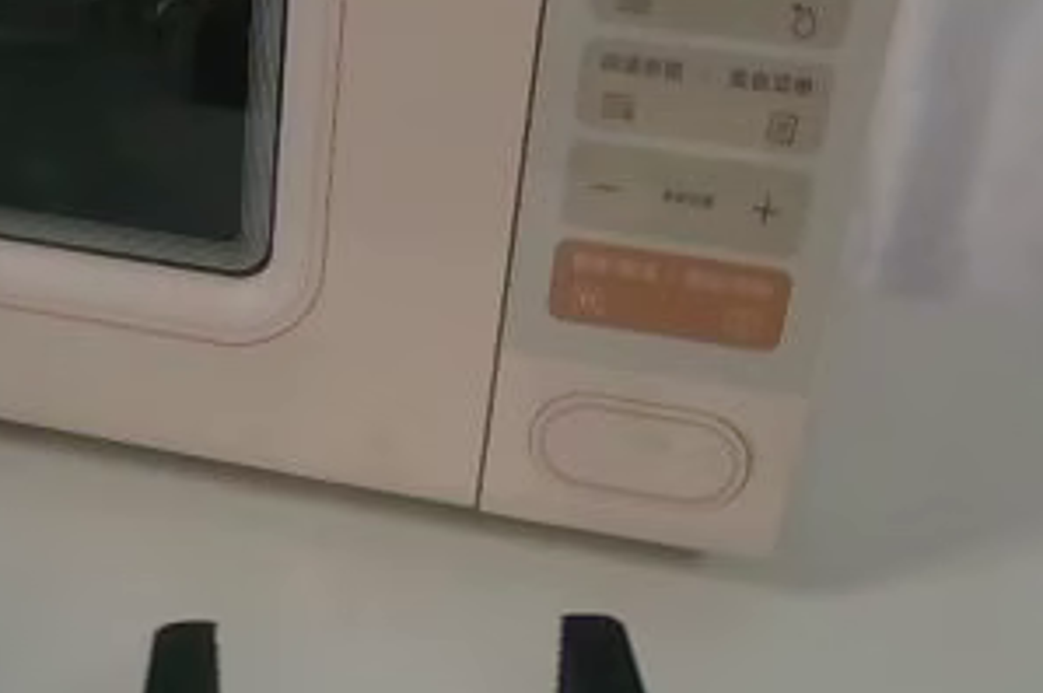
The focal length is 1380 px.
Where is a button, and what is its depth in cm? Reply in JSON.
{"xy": [687, 456], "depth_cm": 36.7}
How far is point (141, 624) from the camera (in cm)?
35.3
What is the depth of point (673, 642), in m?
0.363
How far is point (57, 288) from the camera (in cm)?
39.2
